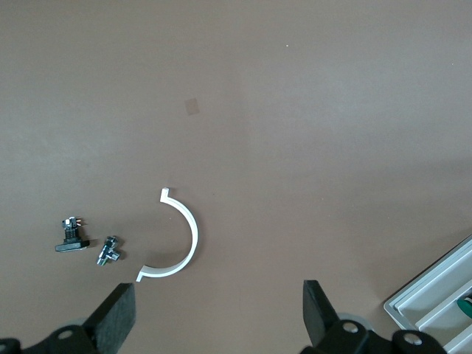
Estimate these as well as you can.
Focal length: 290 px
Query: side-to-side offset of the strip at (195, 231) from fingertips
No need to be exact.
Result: left 8 centimeters
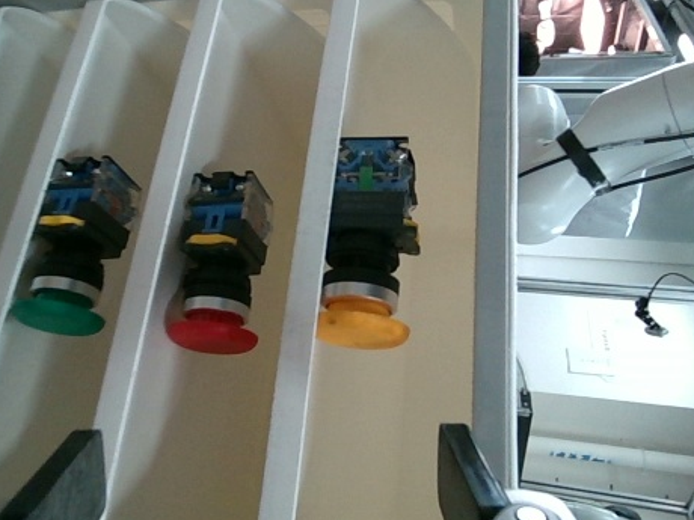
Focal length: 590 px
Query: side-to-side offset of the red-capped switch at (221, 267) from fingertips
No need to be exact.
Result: left 3 centimeters
